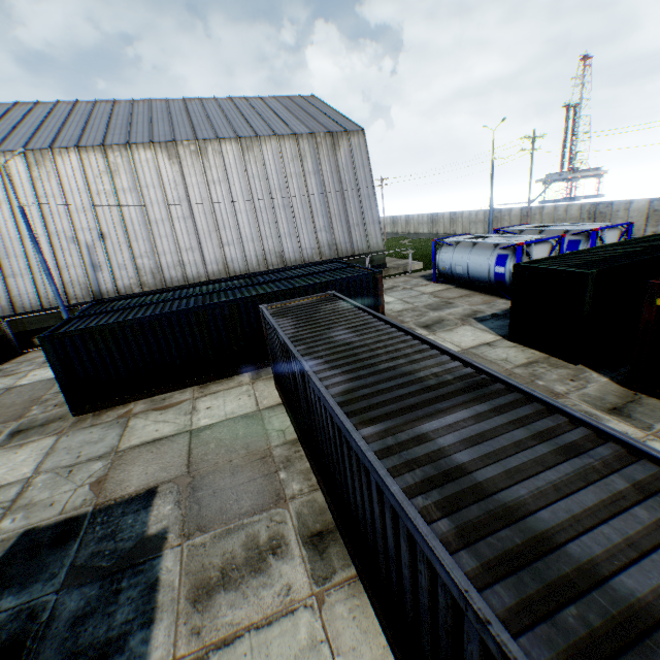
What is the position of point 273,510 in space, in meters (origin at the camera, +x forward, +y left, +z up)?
(6.74, 1.15, -3.70)

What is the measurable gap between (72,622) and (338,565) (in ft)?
14.0

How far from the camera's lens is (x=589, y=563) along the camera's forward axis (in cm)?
245

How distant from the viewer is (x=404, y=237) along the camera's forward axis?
53.8 metres

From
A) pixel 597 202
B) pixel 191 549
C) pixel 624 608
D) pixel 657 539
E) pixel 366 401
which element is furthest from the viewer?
pixel 597 202

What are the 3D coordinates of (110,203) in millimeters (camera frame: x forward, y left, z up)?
(21781, 14464, 8338)

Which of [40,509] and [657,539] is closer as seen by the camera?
[657,539]

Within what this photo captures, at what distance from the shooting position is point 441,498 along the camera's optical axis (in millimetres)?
3117

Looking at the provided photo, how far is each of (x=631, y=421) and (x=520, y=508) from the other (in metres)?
7.44

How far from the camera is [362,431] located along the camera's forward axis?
420cm

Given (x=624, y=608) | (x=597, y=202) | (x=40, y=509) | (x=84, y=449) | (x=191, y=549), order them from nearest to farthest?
(x=624, y=608) → (x=191, y=549) → (x=40, y=509) → (x=84, y=449) → (x=597, y=202)

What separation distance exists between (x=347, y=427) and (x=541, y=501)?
2.08 metres

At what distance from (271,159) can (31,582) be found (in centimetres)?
2557

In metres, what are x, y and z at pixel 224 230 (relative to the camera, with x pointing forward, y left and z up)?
(24.00, 7.69, 7.24)

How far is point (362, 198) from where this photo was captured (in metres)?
27.1

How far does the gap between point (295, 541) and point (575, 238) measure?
21265 millimetres

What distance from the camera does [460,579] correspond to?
2344 mm

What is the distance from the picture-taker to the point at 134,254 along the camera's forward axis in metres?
22.4

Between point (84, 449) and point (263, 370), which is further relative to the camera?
point (263, 370)

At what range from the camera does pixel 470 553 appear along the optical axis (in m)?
2.61

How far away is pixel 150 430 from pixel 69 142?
22.3 metres

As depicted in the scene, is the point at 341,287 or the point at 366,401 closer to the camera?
the point at 366,401

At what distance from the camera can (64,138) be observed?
22031 mm
